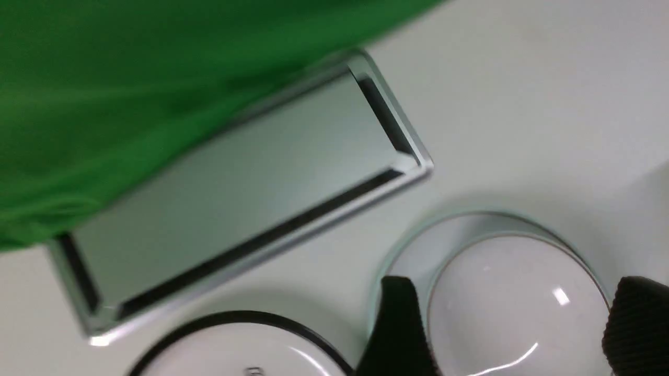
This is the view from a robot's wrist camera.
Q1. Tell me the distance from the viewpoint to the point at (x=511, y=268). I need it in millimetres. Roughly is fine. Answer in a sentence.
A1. The depth is 323 millimetres.

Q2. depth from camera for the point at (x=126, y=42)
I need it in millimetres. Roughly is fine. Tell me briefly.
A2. 280 millimetres or so.

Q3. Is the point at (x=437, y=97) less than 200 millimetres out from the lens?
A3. No

